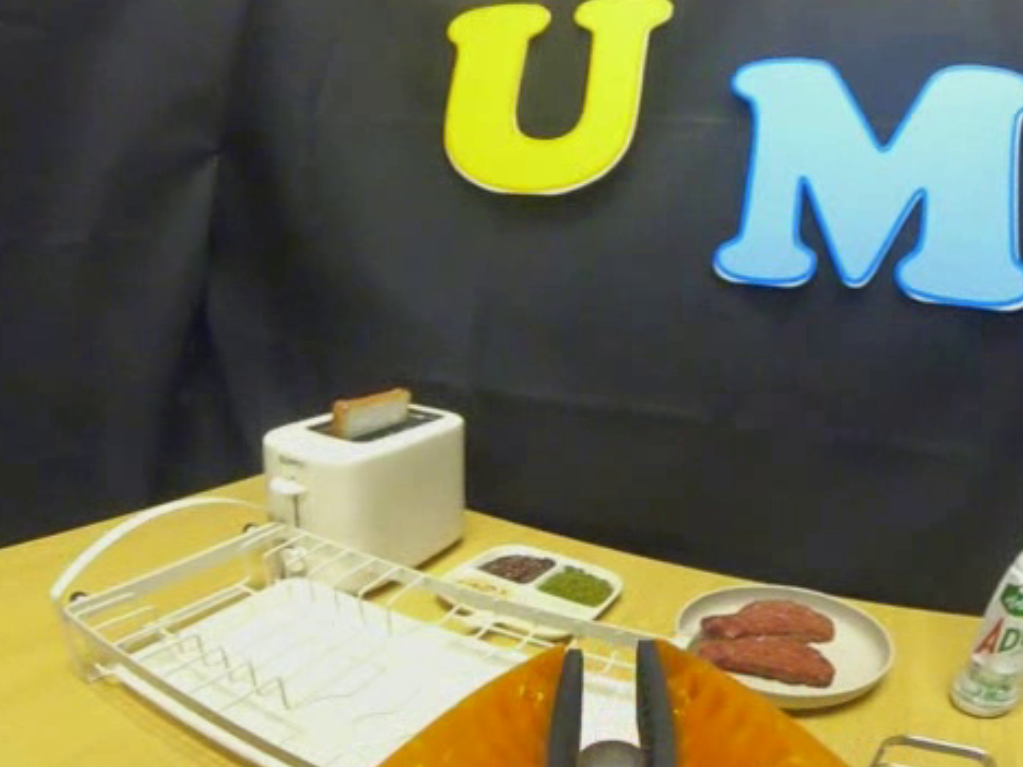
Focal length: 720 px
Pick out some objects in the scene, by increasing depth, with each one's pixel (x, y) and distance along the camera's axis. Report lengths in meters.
1. reddish-brown sausage: [783, 658], 0.522 m
2. round plate: [860, 652], 0.560 m
3. white toaster: [396, 492], 0.638 m

